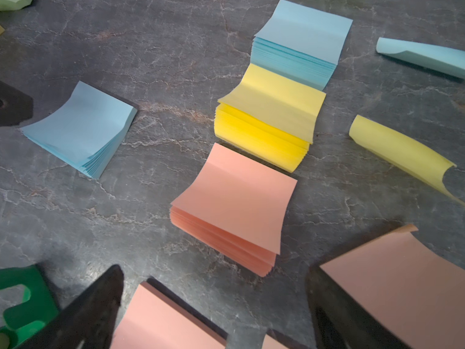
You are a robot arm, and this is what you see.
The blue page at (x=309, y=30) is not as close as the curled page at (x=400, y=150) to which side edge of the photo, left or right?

right

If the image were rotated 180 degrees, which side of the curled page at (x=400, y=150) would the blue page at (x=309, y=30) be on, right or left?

right

